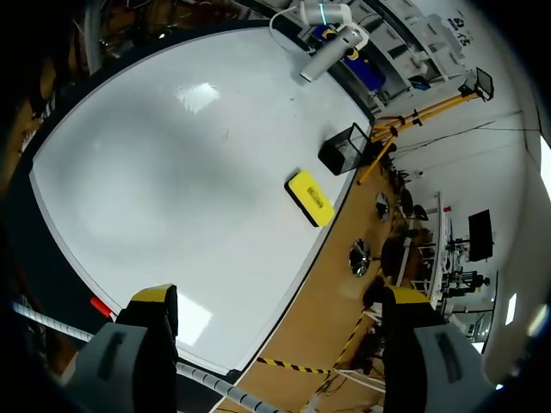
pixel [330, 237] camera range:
147 centimetres
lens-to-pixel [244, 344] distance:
25 centimetres
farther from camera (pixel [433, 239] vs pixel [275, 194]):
Pixel [433, 239]
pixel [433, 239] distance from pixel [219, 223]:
428 centimetres
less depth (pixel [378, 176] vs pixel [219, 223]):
Pixel [219, 223]
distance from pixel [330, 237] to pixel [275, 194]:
124 centimetres
